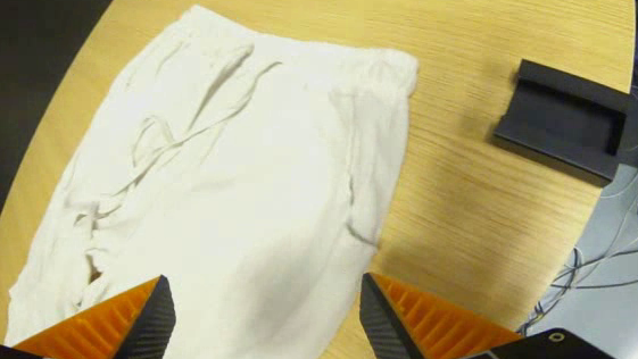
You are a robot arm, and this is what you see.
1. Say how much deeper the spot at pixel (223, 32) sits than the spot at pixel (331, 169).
Something like 9.2 centimeters.
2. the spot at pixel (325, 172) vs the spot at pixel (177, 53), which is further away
The spot at pixel (177, 53).
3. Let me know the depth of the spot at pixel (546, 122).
I'd say 17.4 centimeters.
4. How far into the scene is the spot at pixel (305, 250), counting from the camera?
22.3 centimeters.
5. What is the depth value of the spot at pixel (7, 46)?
The camera is 42.6 centimeters from the spot at pixel (7, 46).
